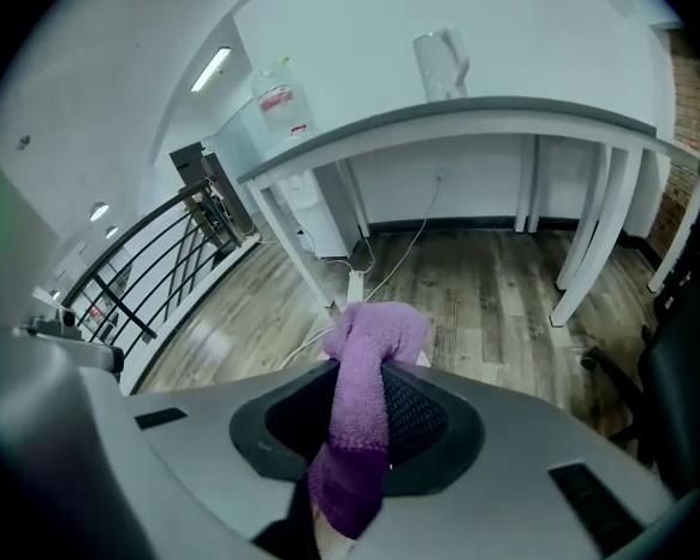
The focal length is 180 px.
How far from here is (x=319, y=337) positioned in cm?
87.9

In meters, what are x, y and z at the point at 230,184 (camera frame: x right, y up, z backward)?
(-1.506, 1.165, -1.881)

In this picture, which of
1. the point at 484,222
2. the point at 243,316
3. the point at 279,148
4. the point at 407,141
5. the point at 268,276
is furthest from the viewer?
the point at 268,276

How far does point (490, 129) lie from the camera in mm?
234

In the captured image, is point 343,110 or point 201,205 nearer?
point 343,110

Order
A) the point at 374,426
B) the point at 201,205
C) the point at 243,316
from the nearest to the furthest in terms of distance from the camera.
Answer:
1. the point at 374,426
2. the point at 243,316
3. the point at 201,205

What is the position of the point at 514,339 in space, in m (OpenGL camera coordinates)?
(0.630, -0.237, -0.536)

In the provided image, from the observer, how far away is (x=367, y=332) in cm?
10.6

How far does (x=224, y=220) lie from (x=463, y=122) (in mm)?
2484

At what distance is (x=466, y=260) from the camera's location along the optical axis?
0.906 meters

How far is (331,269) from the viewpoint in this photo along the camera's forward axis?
1.277 metres

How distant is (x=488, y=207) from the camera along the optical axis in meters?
0.938

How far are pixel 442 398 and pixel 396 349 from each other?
45mm

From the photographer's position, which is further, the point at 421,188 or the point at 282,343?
the point at 421,188

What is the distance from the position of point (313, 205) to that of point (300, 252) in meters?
0.451

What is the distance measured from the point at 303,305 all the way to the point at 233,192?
1.930m

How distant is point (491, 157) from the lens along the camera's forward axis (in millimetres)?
731

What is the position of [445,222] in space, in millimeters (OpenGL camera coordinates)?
(665, 400, -1133)

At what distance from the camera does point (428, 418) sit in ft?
0.204

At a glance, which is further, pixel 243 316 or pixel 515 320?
pixel 243 316

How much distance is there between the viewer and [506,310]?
62.7cm

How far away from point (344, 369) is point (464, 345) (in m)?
0.709

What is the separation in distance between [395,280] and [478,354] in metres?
0.560
